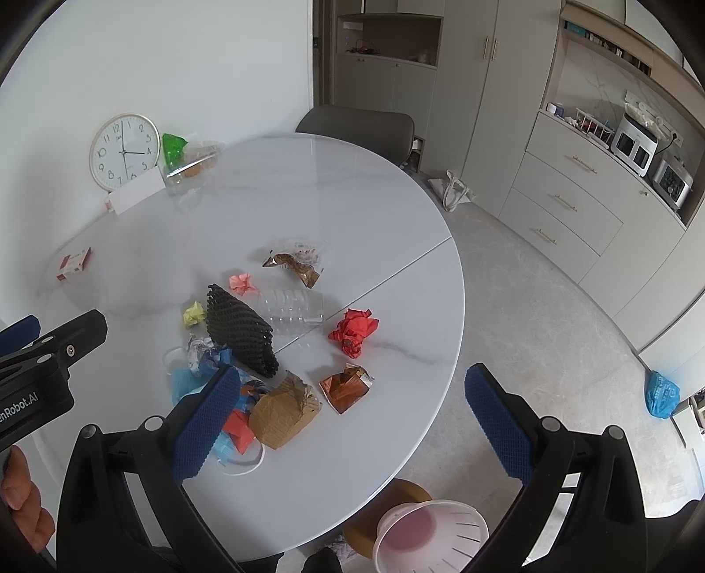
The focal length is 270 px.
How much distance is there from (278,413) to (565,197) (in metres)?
1.88

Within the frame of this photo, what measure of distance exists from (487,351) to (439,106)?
1711 mm

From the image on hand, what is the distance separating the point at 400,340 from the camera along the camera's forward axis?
40.4cm

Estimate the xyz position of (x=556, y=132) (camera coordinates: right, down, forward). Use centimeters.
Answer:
(121.3, -94.1, 105.9)

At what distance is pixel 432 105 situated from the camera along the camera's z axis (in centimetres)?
163.8

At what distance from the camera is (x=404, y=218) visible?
1.908 feet

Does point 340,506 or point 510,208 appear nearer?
point 340,506

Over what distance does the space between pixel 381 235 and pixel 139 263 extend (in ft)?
1.81

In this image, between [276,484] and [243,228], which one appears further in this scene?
[243,228]

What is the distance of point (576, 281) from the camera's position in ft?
4.74

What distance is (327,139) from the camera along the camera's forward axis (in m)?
0.84

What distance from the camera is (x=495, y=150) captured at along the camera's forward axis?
148.5 cm

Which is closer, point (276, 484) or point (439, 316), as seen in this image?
point (276, 484)

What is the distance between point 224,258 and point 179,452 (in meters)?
0.49

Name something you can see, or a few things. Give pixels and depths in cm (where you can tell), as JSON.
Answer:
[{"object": "blue bag", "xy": [661, 394]}, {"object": "white basket", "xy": [433, 533]}, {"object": "brown foil wrapper", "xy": [345, 387], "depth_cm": 34.8}, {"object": "grey chair", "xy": [356, 125], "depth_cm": 88.3}]

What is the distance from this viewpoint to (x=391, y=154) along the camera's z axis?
2.857ft

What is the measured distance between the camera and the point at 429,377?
1.213 ft

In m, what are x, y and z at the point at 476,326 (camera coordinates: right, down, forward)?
(0.634, 0.184, 1.276)
